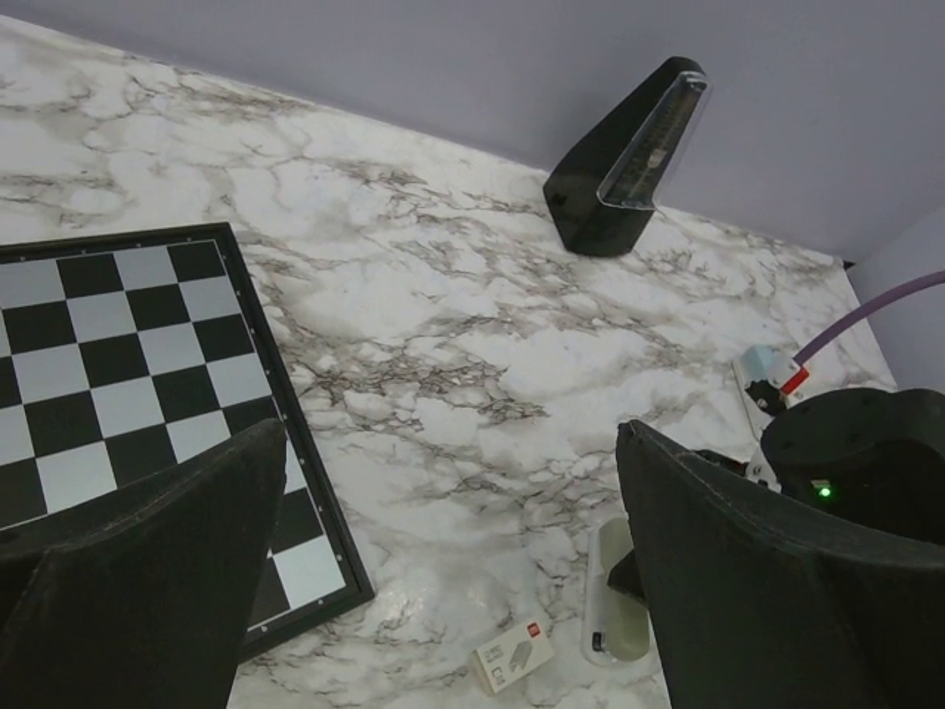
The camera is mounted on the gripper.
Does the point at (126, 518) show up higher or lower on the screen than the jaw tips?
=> lower
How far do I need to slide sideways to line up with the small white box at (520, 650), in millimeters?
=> right 37 mm
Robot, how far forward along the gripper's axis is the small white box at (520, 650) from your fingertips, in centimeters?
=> 2.2 cm
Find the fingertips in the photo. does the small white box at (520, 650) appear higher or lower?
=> lower
